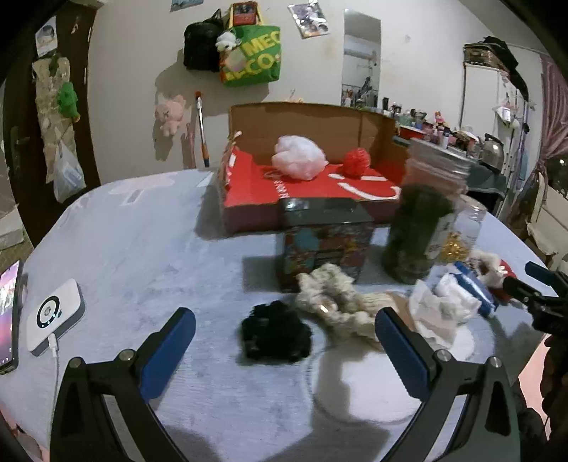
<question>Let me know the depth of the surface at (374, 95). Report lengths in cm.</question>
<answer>~116.5 cm</answer>
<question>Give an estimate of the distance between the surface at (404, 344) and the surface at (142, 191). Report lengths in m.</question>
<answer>~0.443 m</answer>
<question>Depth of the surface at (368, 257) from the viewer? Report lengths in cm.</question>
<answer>~21.1 cm</answer>
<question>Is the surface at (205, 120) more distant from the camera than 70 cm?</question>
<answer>yep</answer>
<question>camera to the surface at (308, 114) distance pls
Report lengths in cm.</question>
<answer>~38.8 cm</answer>
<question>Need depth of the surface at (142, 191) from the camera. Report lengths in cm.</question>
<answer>~34.2 cm</answer>
